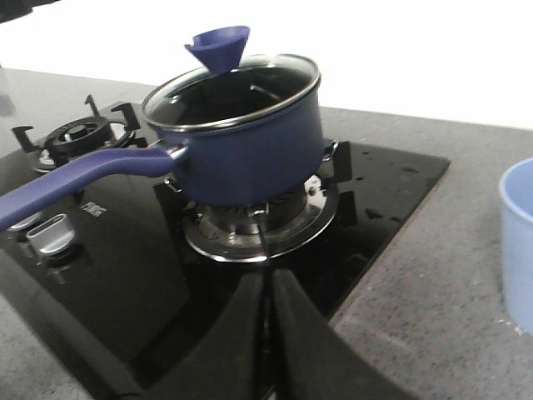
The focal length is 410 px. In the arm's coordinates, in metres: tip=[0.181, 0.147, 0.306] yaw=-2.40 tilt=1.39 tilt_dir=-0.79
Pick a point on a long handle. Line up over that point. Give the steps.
Long handle: pixel (152, 162)
Where the gripper would land: below the picture
Offset right in the picture ≈ -0.097 m
Offset up in the picture ≈ 0.199 m
Picture right, in the arm's axes = (cos(yaw), sin(yaw)) = (cos(-2.40), sin(-2.40)) = (-0.737, -0.675)
Picture up, in the arm's axes = (-sin(yaw), cos(yaw)) = (0.675, -0.737)
Move = offset right * picture right + offset up * picture up = -0.097 * (-0.737, -0.675) + 0.199 * (0.675, -0.737) = (0.206, -0.081) m
Target = tip + move = (0.181, 0.147) + (0.206, -0.081) = (0.387, 0.066) m
Length of the move = sqrt(0.206^2 + (-0.081)^2) = 0.221 m
Lined up to begin with (within 0.02 m)? 0.221 >= 0.02, so no
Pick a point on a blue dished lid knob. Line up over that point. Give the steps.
Blue dished lid knob: pixel (219, 47)
Where the gripper would land: below the picture
Offset right in the picture ≈ -0.033 m
Offset up in the picture ≈ 0.272 m
Picture right, in the arm's axes = (cos(yaw), sin(yaw)) = (cos(-2.40), sin(-2.40)) = (-0.737, -0.675)
Picture up, in the arm's axes = (-sin(yaw), cos(yaw)) = (0.675, -0.737)
Move = offset right * picture right + offset up * picture up = -0.033 * (-0.737, -0.675) + 0.272 * (0.675, -0.737) = (0.208, -0.178) m
Target = tip + move = (0.181, 0.147) + (0.208, -0.178) = (0.389, -0.031) m
Length of the move = sqrt(0.208^2 + (-0.178)^2) = 0.274 m
Lined up to begin with (within 0.02 m)? 0.274 >= 0.02, so no
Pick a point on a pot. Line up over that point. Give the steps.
Pot: pixel (239, 131)
Where the gripper would land: below the picture
Offset right in the picture ≈ -0.027 m
Offset up in the picture ≈ 0.210 m
Picture right, in the arm's axes = (cos(yaw), sin(yaw)) = (cos(-2.40), sin(-2.40)) = (-0.737, -0.675)
Picture up, in the arm's axes = (-sin(yaw), cos(yaw)) = (0.675, -0.737)
Move = offset right * picture right + offset up * picture up = -0.027 * (-0.737, -0.675) + 0.210 * (0.675, -0.737) = (0.162, -0.137) m
Target = tip + move = (0.181, 0.147) + (0.162, -0.137) = (0.343, 0.010) m
Length of the move = sqrt(0.162^2 + (-0.137)^2) = 0.212 m
Lined up to begin with (within 0.02 m)? 0.212 >= 0.02, so no
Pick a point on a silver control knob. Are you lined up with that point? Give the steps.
Silver control knob: pixel (54, 235)
Where the gripper would land: below the picture
Offset right in the picture ≈ -0.266 m
Offset up in the picture ≈ 0.282 m
Picture right, in the arm's axes = (cos(yaw), sin(yaw)) = (cos(-2.40), sin(-2.40)) = (-0.737, -0.675)
Picture up, in the arm's axes = (-sin(yaw), cos(yaw)) = (0.675, -0.737)
Move = offset right * picture right + offset up * picture up = -0.266 * (-0.737, -0.675) + 0.282 * (0.675, -0.737) = (0.386, -0.028) m
Target = tip + move = (0.181, 0.147) + (0.386, -0.028) = (0.567, 0.119) m
Length of the move = sqrt(0.386^2 + (-0.028)^2) = 0.387 m
Lined up (within 0.02 m)? 0.387 >= 0.02, so no
